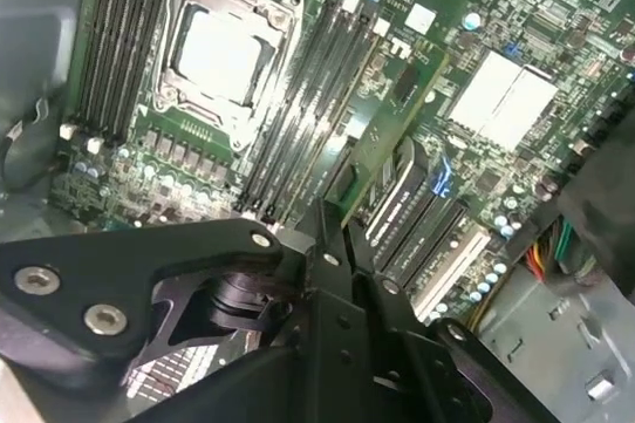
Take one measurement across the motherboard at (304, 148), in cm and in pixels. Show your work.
True size ≈ 34.7 cm
Endpoints: (57, 148), (587, 148)
Apparent size = 587 - 57 = 530 px
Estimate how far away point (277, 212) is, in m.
0.326
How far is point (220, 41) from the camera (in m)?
0.270
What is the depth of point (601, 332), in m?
0.226
